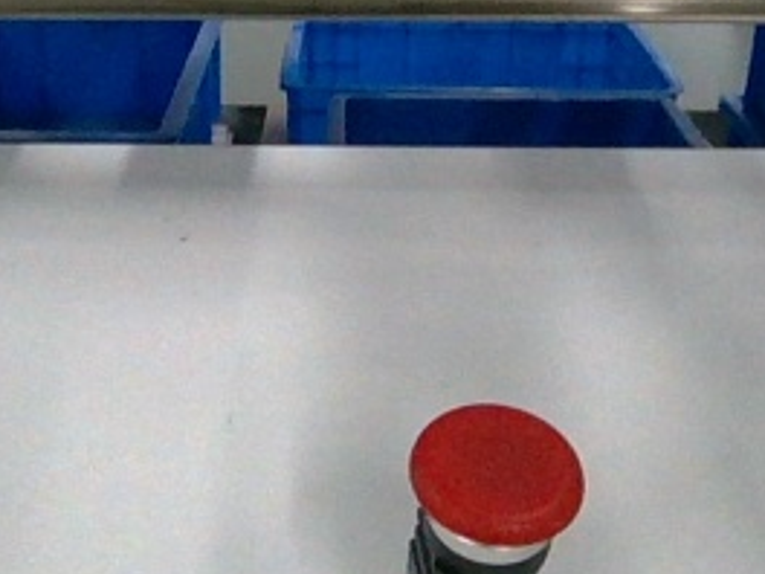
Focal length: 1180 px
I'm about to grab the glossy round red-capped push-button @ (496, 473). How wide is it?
The span of the glossy round red-capped push-button @ (496, 473) from edge to edge is 3.7 cm.
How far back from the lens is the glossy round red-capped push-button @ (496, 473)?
The glossy round red-capped push-button @ (496, 473) sits 25.5 cm from the camera.
